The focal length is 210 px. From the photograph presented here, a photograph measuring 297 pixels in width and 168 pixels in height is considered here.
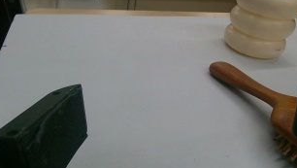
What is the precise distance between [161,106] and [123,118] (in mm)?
42

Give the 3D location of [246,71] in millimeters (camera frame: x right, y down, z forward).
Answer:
(144, -19, 298)

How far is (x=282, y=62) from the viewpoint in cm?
33.5

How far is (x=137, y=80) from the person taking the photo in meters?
0.251

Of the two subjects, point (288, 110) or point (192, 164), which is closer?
point (192, 164)

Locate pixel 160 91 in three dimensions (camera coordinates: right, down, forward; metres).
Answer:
(0.014, 0.009, 0.237)

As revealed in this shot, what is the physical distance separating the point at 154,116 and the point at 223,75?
10.8 centimetres

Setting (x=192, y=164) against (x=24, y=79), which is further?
(x=24, y=79)

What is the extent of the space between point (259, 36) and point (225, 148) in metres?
0.210

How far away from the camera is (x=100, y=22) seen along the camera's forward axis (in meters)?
0.397

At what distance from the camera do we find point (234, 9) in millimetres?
333

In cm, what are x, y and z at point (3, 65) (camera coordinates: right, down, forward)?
(-16.4, -2.1, 25.4)

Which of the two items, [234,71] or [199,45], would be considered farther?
[199,45]

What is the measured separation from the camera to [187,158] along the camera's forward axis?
166 millimetres

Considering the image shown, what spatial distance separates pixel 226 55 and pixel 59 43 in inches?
9.95

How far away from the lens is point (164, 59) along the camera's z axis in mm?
300

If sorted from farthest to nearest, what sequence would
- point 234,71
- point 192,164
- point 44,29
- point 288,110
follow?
point 44,29
point 234,71
point 288,110
point 192,164

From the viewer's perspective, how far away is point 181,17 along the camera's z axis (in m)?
0.471

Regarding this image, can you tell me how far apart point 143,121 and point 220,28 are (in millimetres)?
328

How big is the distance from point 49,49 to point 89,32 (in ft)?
0.257

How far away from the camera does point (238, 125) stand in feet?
0.662

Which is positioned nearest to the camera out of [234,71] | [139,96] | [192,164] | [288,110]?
[192,164]

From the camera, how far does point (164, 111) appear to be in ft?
0.691
